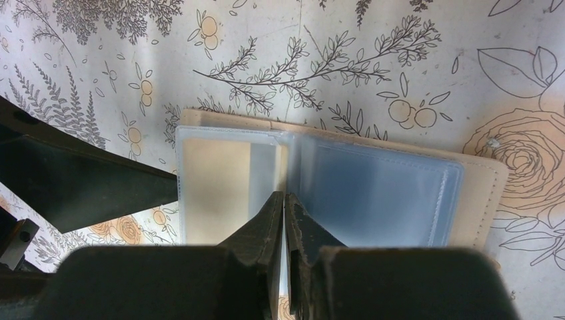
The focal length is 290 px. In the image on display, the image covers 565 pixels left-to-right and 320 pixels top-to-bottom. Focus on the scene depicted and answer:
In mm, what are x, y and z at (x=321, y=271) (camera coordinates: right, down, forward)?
(4, 13, 34)

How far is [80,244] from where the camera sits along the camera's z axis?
26.8 cm

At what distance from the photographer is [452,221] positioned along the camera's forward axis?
118 millimetres

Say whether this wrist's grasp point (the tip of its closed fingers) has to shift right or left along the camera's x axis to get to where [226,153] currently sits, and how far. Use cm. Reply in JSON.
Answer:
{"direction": "left", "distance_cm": 3.0}

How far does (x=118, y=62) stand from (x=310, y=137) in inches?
5.45

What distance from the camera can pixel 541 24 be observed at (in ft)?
0.312

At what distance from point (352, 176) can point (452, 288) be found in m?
0.102

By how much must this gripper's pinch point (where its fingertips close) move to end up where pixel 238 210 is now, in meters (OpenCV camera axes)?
(-0.025, 0.008, 0.010)

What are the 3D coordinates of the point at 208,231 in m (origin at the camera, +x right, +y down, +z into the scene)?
(-0.046, 0.040, 0.171)

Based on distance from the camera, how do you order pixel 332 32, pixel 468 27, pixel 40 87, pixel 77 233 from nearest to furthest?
pixel 468 27 → pixel 332 32 → pixel 40 87 → pixel 77 233

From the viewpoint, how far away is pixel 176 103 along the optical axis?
17.2 cm

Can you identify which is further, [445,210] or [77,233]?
[77,233]

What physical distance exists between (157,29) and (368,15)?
0.390 feet

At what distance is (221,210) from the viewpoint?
0.533 feet

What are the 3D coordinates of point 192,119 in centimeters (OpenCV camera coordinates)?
(-5.5, -2.6, 17.0)

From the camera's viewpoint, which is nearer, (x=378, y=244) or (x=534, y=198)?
(x=534, y=198)

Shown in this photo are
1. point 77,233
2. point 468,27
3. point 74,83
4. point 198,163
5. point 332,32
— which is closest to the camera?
point 468,27

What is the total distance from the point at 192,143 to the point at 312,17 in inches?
3.41

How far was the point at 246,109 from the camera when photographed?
0.500 ft

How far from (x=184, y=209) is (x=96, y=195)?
4.5cm

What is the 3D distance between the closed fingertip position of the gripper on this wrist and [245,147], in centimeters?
3.3

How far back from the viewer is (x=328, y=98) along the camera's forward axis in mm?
132

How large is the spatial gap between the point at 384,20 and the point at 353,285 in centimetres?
11.4

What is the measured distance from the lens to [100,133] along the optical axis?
0.212m

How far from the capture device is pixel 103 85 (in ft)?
0.645

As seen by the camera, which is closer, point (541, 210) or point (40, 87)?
point (541, 210)

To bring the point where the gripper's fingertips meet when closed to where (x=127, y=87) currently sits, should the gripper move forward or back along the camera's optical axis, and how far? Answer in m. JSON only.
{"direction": "forward", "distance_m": 0.038}
